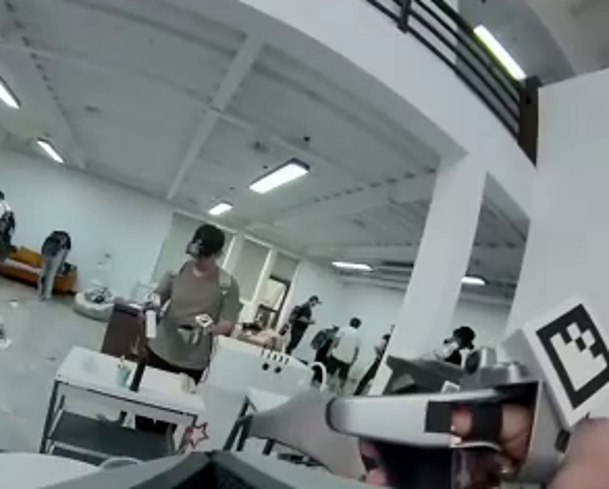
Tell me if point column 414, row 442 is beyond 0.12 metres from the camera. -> Yes.
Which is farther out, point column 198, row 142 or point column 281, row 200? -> Point column 281, row 200.
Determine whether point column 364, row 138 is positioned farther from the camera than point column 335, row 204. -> No.
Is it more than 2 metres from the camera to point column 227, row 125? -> Yes.
